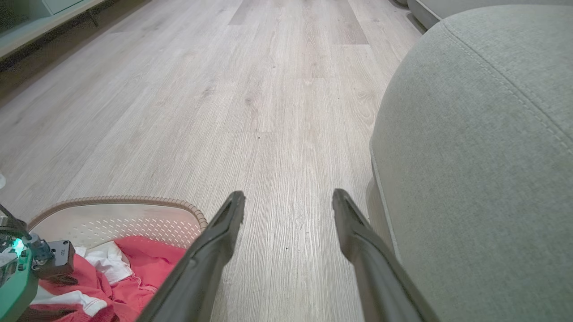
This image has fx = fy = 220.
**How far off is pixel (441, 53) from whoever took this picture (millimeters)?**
256 mm

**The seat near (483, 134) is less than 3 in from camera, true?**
nope

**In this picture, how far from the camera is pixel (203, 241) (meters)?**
0.08 m

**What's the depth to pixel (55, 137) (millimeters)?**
712 mm

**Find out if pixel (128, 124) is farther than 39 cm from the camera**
yep

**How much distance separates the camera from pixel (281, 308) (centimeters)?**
38 cm

